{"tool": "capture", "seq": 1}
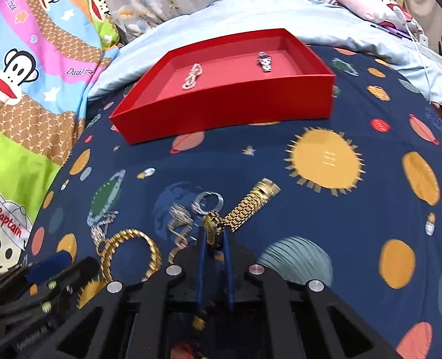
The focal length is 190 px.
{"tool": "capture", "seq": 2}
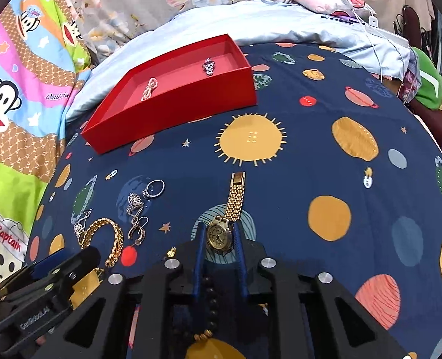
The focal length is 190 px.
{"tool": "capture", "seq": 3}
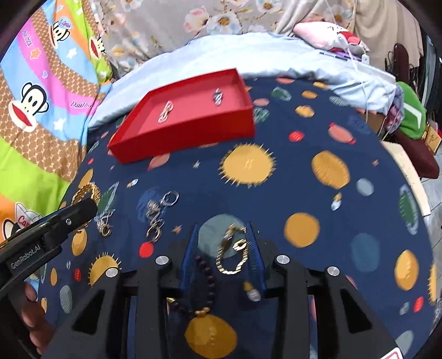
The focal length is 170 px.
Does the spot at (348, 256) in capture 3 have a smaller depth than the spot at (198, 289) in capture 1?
no
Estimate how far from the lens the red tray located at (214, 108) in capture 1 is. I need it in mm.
175 mm
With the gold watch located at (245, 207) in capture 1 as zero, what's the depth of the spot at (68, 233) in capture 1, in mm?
32 mm
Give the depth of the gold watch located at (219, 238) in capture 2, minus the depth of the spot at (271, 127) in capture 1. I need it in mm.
-58 mm
